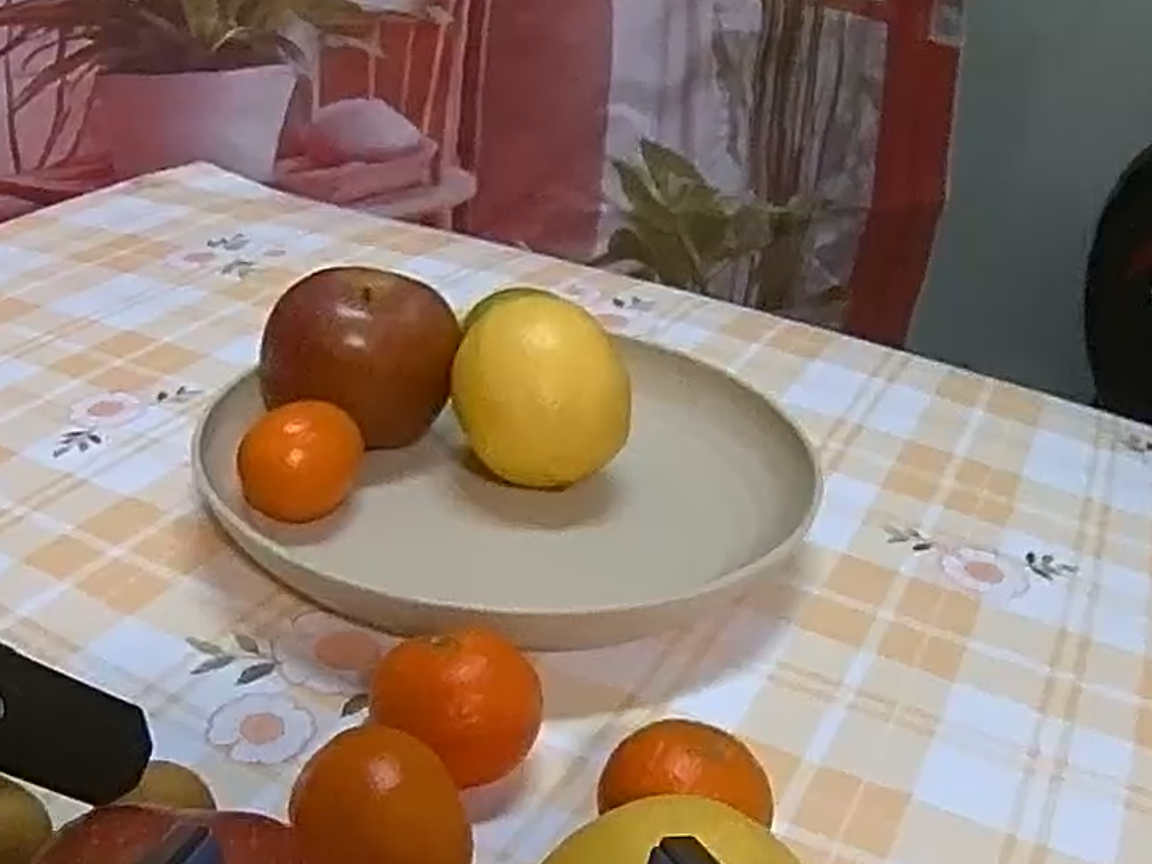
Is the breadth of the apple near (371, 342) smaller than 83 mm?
yes
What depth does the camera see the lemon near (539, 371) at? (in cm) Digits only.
35.9
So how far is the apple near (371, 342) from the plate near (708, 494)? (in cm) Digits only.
12.1
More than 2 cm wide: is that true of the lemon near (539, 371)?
yes
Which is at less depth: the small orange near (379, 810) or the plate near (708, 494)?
small orange
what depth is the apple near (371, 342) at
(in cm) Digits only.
37.4
